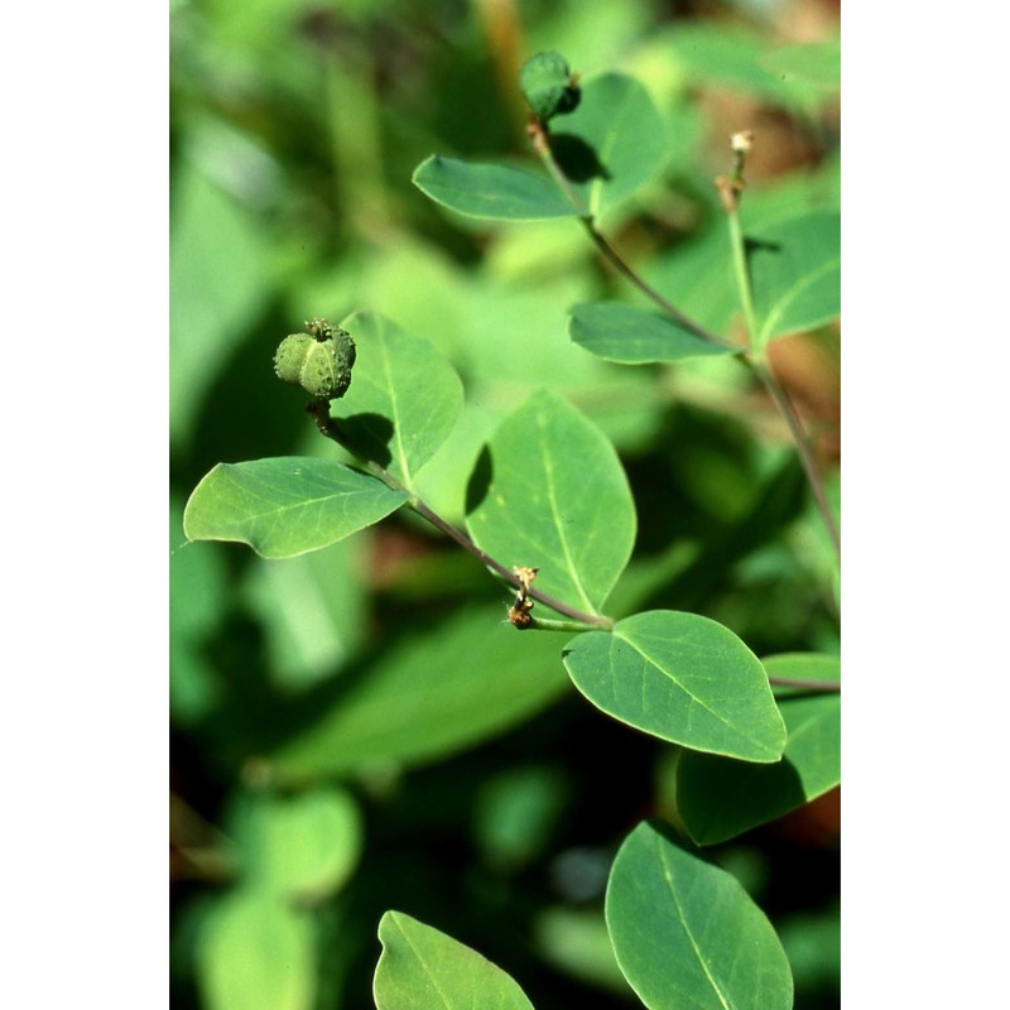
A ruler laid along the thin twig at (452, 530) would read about 2 centimeters.
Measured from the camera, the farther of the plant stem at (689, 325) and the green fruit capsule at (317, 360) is the plant stem.
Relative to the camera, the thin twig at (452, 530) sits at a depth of 10 centimeters.
